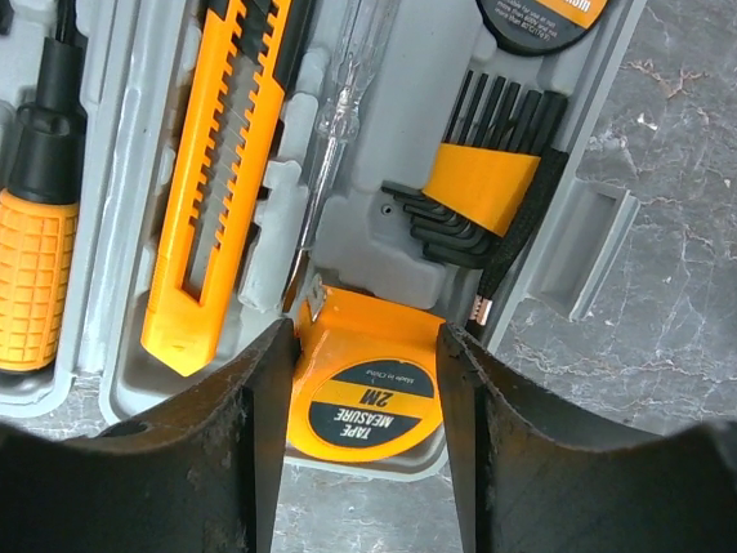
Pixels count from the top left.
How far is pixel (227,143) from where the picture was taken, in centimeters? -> around 13.9 cm
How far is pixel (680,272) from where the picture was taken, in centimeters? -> around 20.1 cm
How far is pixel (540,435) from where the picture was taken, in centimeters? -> around 6.7 cm
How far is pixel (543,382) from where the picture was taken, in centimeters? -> around 20.9 cm
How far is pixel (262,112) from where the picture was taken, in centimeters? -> around 13.6 cm
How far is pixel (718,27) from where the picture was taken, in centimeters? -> around 17.0 cm
